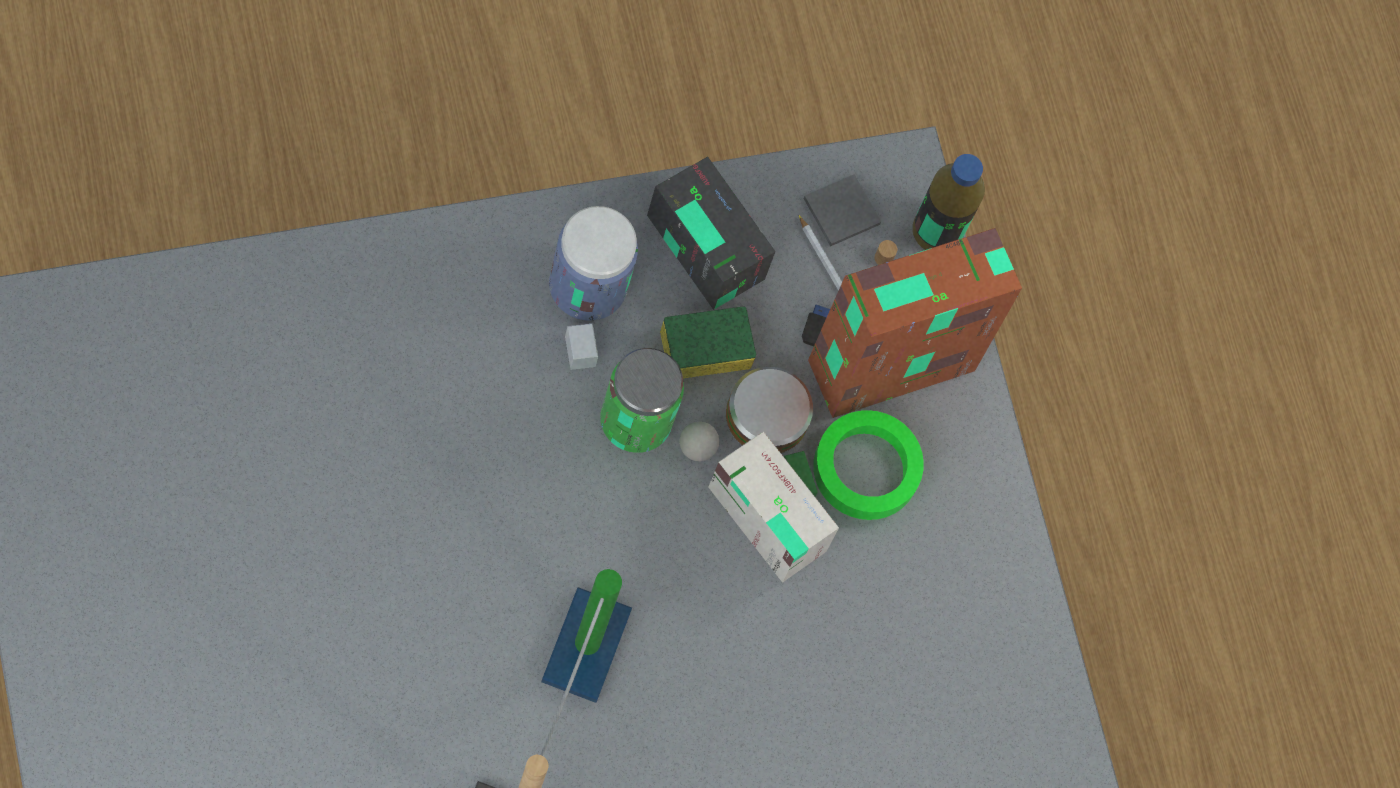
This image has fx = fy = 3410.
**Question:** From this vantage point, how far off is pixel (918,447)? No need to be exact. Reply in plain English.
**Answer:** 3.4 m or so.

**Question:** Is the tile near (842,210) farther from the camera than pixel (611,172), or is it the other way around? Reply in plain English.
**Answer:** Pixel (611,172), I'd say.

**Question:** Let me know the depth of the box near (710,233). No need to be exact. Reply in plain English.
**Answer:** The box near (710,233) sits about 3.4 m away.

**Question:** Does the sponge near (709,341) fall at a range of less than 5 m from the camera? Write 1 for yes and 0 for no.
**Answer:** 1

